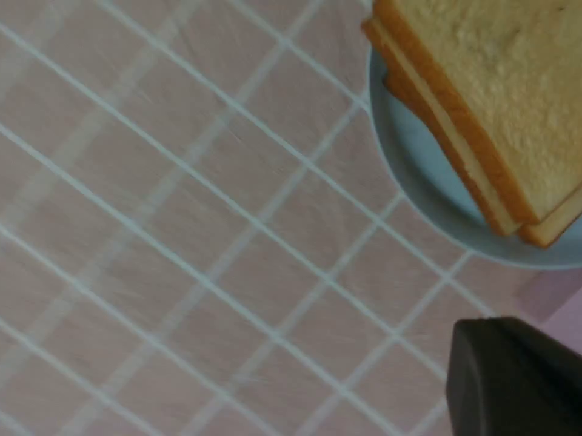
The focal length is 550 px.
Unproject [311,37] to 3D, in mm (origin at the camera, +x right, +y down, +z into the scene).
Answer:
(10, -92, 284)

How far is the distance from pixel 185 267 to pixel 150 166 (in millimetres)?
56

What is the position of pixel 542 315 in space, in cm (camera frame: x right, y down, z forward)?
(12.5, 4.9, 28.0)

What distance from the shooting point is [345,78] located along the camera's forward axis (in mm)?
287

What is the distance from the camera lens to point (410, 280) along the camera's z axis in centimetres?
30.0

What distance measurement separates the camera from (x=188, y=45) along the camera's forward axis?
27.8 centimetres

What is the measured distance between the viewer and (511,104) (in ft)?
0.841

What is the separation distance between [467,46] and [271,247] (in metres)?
0.134

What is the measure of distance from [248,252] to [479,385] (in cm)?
20.8

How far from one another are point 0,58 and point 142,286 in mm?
133

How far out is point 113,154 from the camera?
0.278m

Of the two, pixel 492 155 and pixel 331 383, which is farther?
pixel 331 383

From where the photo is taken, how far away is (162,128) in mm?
280

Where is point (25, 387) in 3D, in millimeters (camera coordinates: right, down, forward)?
(-140, 89, 284)

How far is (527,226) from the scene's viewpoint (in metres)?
0.279

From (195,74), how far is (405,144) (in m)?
0.114

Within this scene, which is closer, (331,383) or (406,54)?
(406,54)

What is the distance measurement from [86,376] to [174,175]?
117 millimetres

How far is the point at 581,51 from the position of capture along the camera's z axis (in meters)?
0.258

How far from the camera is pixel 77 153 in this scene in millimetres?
276
